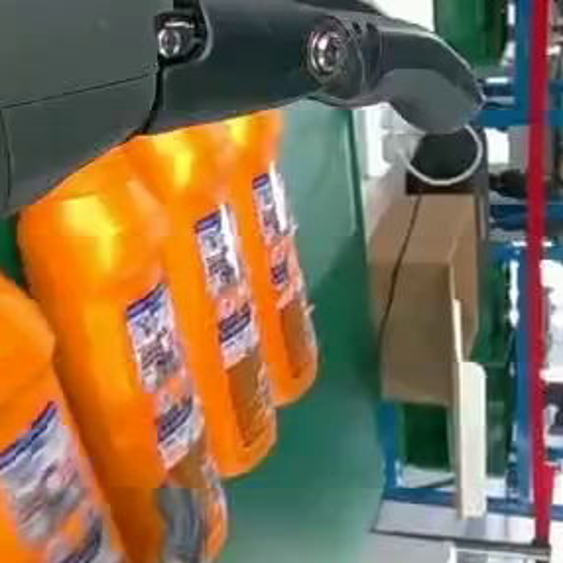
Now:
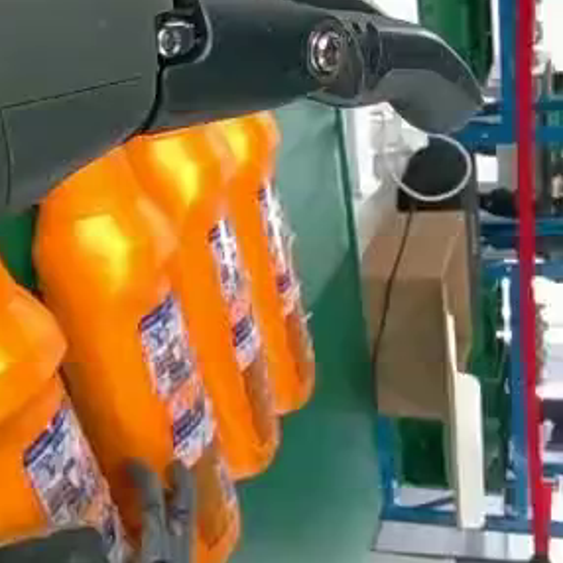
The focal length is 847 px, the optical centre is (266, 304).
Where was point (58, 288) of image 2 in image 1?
[43, 277]
